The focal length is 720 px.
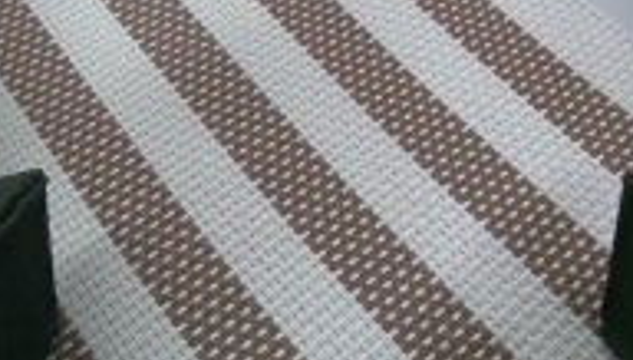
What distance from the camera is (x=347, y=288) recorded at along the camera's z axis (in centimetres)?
10.3

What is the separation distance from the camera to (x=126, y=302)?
0.100 metres

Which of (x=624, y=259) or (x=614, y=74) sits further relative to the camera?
(x=614, y=74)

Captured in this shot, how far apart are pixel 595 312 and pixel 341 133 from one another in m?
0.046

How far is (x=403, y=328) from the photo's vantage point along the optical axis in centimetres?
10.1

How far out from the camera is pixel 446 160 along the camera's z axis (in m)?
0.115

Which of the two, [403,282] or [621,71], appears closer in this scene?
[403,282]

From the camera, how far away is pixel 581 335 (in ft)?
0.336

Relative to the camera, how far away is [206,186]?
0.360 feet

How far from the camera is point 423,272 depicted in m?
0.105

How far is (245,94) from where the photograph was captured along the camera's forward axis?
0.119 metres

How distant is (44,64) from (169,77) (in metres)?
0.022

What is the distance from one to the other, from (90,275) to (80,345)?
10 millimetres

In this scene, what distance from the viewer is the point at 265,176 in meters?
0.111

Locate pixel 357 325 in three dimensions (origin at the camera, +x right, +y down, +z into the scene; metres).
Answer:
(0.006, 0.020, 0.101)

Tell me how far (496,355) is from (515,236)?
1.9cm

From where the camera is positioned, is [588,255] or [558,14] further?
[558,14]

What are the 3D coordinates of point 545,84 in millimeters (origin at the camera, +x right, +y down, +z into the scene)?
(38, -16, 123)

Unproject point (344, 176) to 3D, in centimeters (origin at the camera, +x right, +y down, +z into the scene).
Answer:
(0.4, -0.1, 11.2)

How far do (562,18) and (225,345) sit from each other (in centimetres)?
8.3
